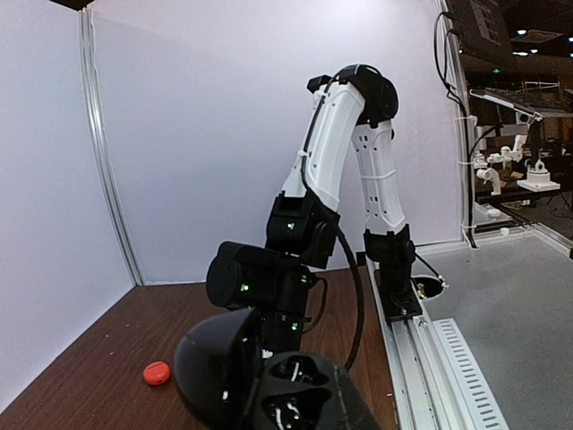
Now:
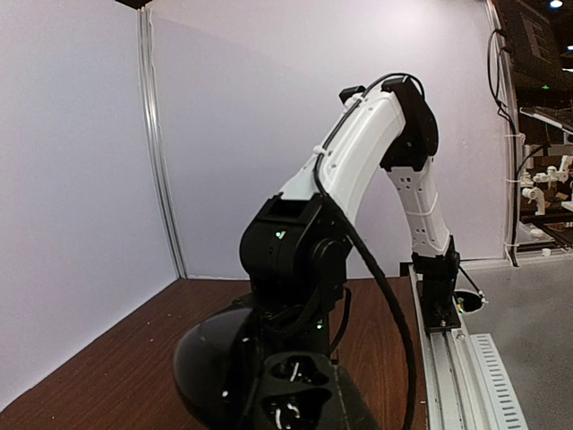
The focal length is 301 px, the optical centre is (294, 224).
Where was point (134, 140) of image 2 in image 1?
[79, 147]
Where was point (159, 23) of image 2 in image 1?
[101, 24]
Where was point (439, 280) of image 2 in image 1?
[395, 268]
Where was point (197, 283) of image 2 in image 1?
[154, 289]
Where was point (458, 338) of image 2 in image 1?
[421, 325]
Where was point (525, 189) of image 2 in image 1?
[479, 170]
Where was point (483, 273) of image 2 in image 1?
[441, 257]
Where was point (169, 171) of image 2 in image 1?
[117, 177]
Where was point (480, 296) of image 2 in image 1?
[440, 281]
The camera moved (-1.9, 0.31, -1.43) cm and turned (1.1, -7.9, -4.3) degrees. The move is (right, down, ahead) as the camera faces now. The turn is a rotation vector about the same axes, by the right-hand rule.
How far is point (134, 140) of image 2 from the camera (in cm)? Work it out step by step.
Match in image 1: (79, 147)
Lens distortion: too large to triangulate
Depth by eye ≈ 81.3 cm
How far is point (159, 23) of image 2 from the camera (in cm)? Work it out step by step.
Match in image 1: (101, 24)
Lens distortion: too large to triangulate
Depth by eye ≈ 78.7 cm
